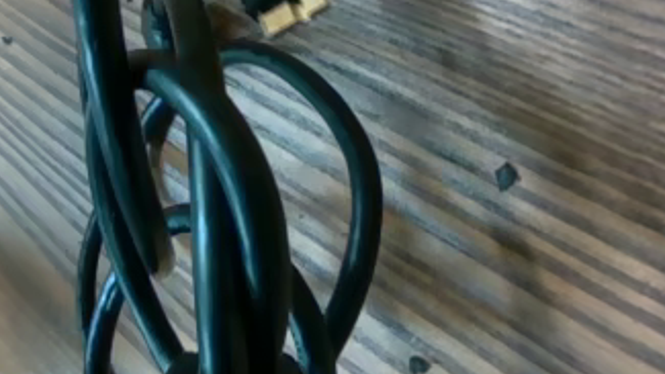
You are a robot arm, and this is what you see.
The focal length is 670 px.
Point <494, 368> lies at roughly 14 centimetres from the camera.
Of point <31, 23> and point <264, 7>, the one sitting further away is point <31, 23>.
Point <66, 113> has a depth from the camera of 21 centimetres.
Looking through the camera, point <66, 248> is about 23 centimetres away.
